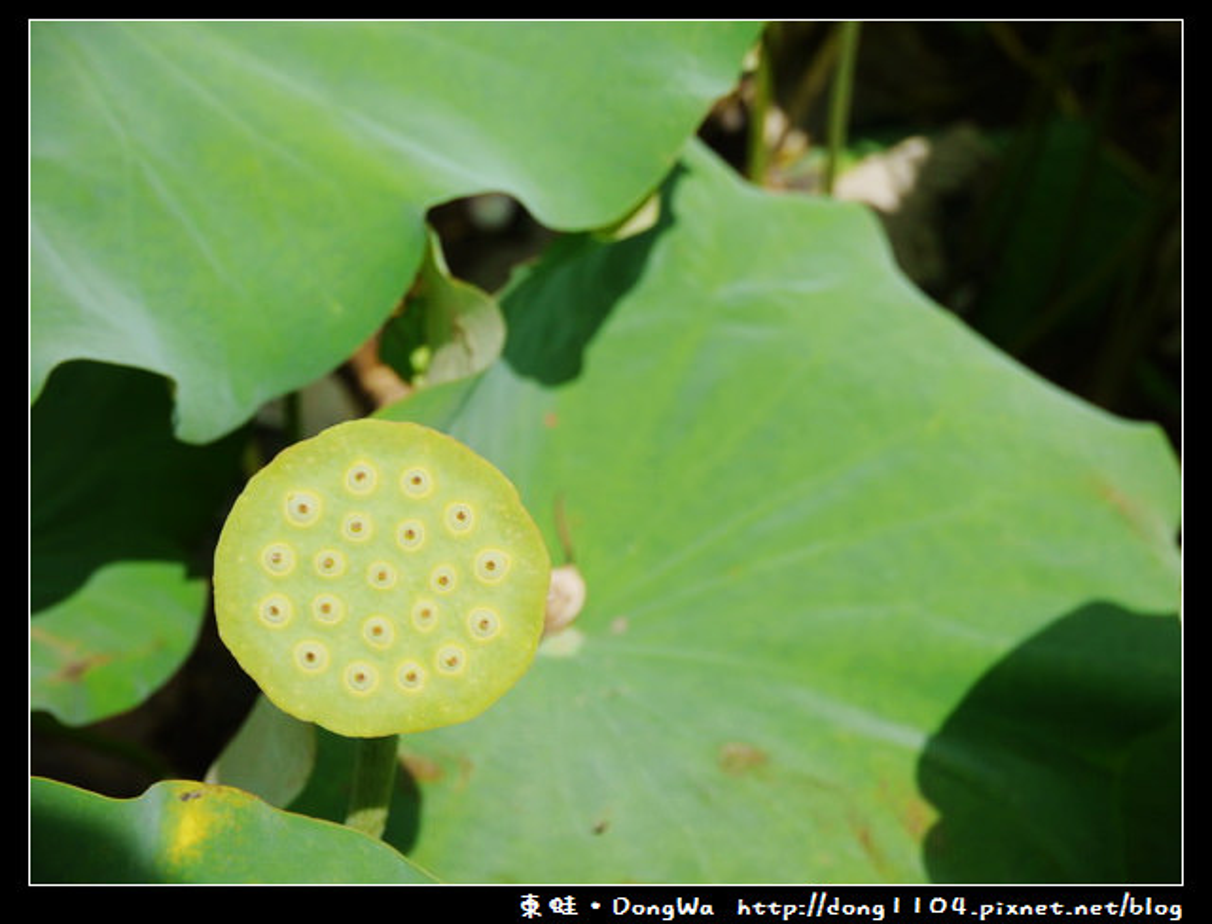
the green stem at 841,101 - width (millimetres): 9
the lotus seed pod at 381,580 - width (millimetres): 78
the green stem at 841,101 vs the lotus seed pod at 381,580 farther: green stem
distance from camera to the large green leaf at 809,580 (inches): 27.4
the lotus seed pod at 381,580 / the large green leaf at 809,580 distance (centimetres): 26.7
